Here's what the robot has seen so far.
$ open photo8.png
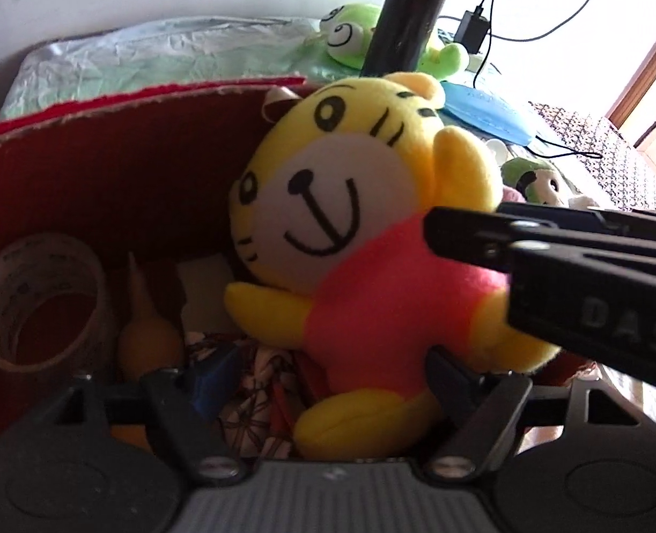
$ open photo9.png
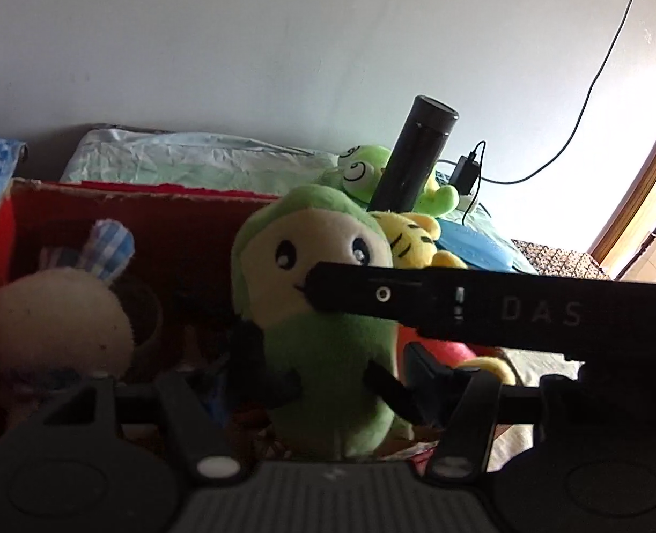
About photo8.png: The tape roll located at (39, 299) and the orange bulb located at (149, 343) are 0.091 meters apart.
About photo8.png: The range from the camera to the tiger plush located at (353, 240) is 0.156 meters.
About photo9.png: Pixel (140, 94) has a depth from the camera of 0.534 meters.
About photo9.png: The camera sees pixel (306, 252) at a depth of 0.148 meters.
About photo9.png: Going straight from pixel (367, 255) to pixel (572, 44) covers 0.930 meters.
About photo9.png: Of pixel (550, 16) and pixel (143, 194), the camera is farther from pixel (550, 16).
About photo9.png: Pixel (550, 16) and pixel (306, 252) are 0.868 meters apart.
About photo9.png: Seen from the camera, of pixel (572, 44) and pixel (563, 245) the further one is pixel (563, 245).
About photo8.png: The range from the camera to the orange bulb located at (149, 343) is 0.189 meters.
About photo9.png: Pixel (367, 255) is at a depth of 0.156 meters.
